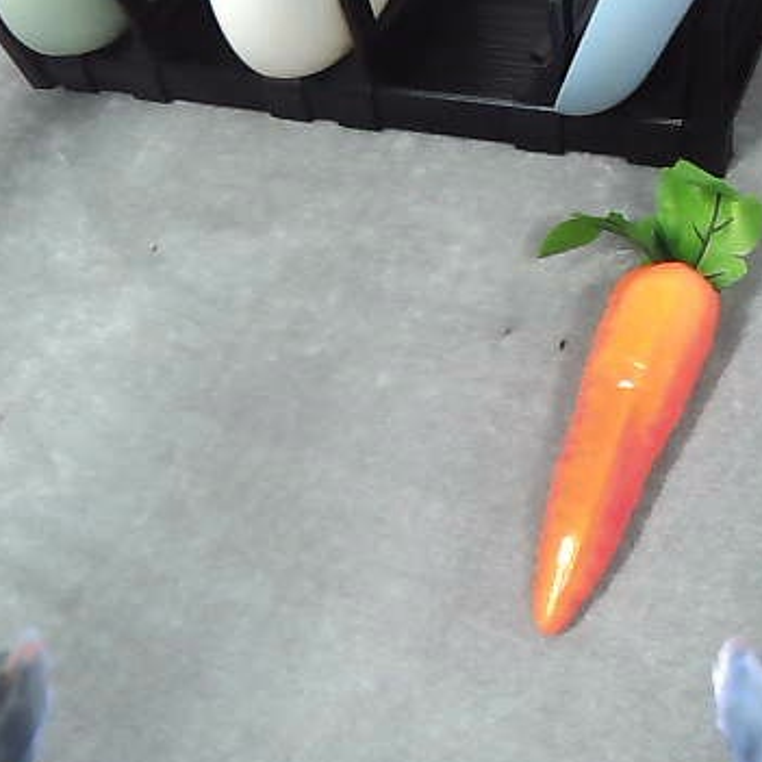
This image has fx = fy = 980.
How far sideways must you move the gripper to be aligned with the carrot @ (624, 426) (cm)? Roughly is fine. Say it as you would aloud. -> Eight centimetres right
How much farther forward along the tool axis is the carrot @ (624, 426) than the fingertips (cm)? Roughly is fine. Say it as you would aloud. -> Twenty-one centimetres
